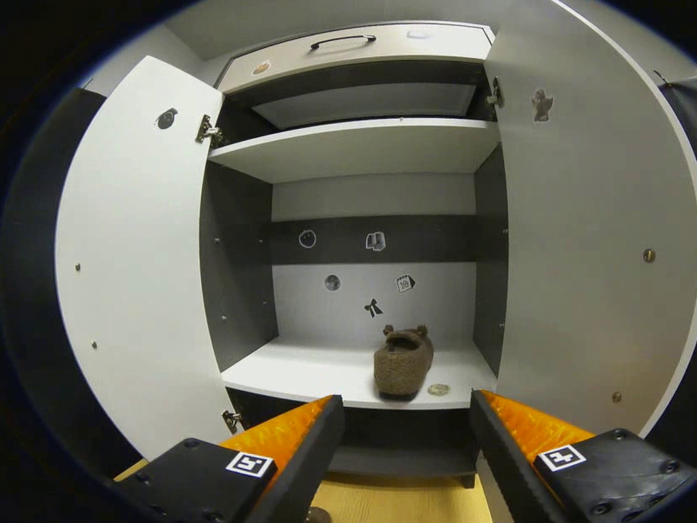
Measured from the camera, the farther of the surface at [312, 331] and the surface at [384, 467] is the surface at [312, 331].
As the crow flies, the surface at [438, 338] to the surface at [324, 354] is 0.280 m.
In camera coordinates, the surface at [172, 219] has a depth of 0.328 m.
The distance between the lens and the surface at [592, 192] is 0.121 m.
For the surface at [324, 354] versus the surface at [396, 382], closer to the camera is the surface at [396, 382].
In this image, the depth of the surface at [438, 338] is roughly 0.605 m.
The Euclidean distance from the surface at [592, 192] to the surface at [312, 331] measures 0.674 m.
